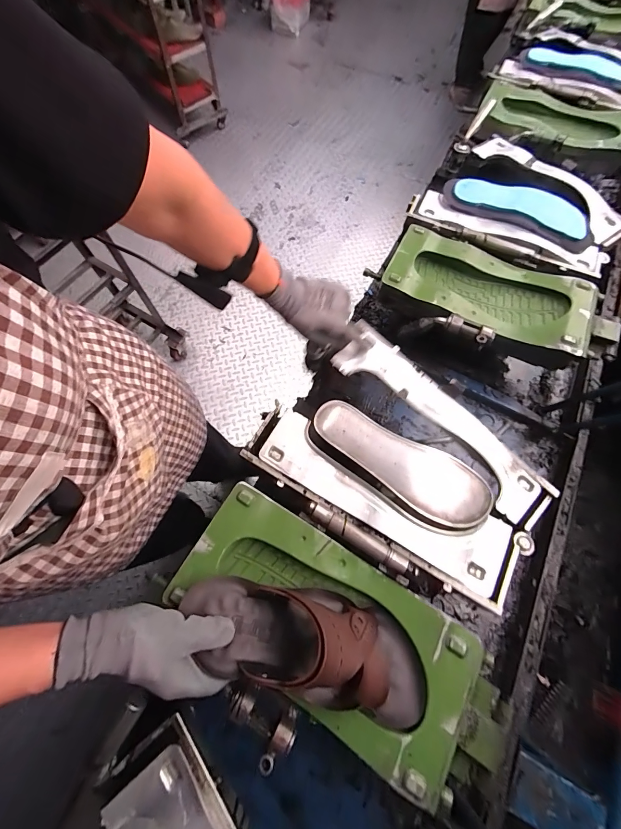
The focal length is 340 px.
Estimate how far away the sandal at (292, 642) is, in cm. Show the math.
Edges: (178, 607), (424, 680)
Physical size ~ 28.0 cm
Apparent size = sqrt((424 - 178)**2 + (680 - 607)**2) = 257 px
Distance from the camera = focal length * physical size / apparent size = 340 * 28.0 / 257 = 37.0 cm
